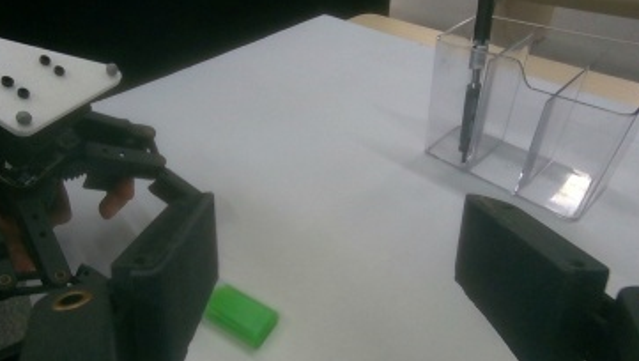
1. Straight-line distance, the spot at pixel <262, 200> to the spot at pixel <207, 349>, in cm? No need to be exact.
roughly 13 cm
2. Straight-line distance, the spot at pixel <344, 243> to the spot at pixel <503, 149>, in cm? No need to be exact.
roughly 13 cm
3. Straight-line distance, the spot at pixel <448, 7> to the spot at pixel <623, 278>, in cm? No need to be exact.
roughly 261 cm
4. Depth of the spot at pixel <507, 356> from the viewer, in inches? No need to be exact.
Maybe 8 in.
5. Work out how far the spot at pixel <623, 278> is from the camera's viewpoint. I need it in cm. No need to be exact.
Looks like 24 cm.
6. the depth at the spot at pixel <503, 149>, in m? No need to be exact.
It's 0.28 m away.
